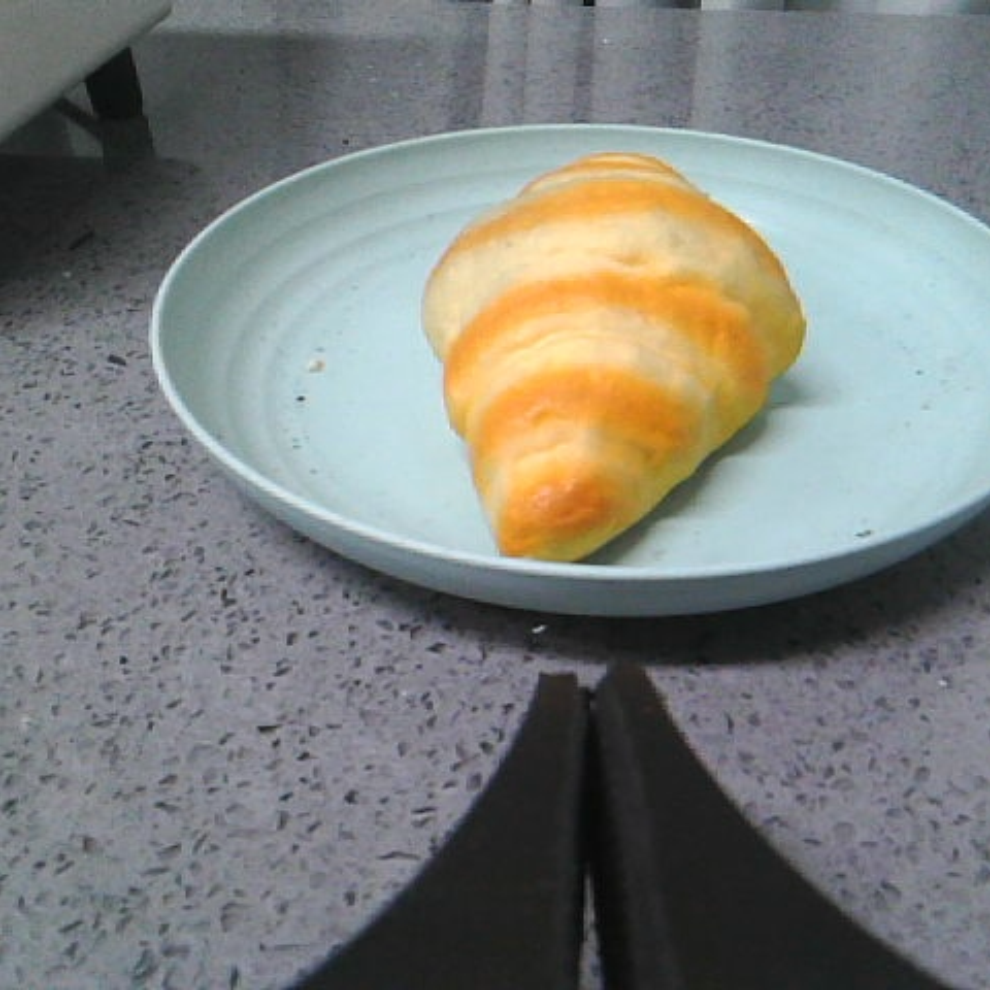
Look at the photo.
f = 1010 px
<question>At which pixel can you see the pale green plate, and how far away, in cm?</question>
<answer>242,351, 24 cm</answer>
